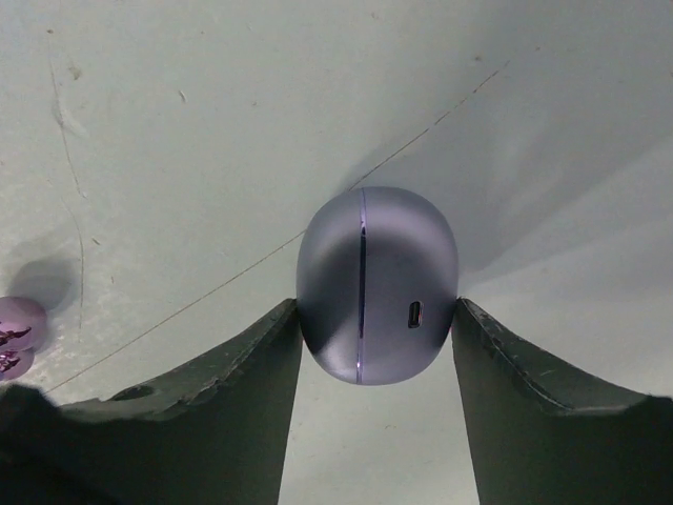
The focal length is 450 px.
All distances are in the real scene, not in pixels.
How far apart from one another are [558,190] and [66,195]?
0.495ft

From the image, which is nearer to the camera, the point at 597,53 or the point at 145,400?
the point at 145,400

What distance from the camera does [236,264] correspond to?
15.0 centimetres

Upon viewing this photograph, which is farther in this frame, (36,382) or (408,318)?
(36,382)

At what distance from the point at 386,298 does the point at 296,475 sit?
0.11 metres

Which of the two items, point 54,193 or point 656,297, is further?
point 656,297

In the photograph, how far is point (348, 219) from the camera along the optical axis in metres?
0.12

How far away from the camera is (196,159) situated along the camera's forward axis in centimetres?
13.5

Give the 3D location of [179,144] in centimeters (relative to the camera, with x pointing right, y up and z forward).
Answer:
(-4.4, 3.0, 13.2)

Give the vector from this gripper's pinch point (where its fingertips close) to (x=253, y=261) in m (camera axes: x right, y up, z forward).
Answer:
(-0.040, 0.015, 0.001)

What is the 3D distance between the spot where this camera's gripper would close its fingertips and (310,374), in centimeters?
4.3

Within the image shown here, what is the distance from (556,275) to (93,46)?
0.16 meters

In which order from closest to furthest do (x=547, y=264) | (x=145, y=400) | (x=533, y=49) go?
(x=145, y=400)
(x=533, y=49)
(x=547, y=264)

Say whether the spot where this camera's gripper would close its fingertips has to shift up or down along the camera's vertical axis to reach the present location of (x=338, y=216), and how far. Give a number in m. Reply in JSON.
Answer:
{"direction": "up", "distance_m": 0.028}

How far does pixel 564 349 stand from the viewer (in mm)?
172

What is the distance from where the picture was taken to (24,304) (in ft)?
0.49

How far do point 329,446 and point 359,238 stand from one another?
110 millimetres

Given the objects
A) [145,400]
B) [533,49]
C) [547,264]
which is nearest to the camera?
[145,400]

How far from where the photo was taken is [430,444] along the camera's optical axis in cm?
19.3

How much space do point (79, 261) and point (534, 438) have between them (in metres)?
0.14

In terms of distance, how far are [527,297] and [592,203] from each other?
0.130ft

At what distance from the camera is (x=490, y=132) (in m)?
0.13

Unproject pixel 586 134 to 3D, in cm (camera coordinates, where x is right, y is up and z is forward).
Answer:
(7.8, 3.7, 13.4)

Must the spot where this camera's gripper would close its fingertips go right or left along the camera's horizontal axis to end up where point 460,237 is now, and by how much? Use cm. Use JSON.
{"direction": "right", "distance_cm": 2.8}

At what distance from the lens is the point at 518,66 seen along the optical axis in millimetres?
125

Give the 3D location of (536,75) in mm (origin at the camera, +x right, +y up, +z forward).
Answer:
(58, 51, 126)

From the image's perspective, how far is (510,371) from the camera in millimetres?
83
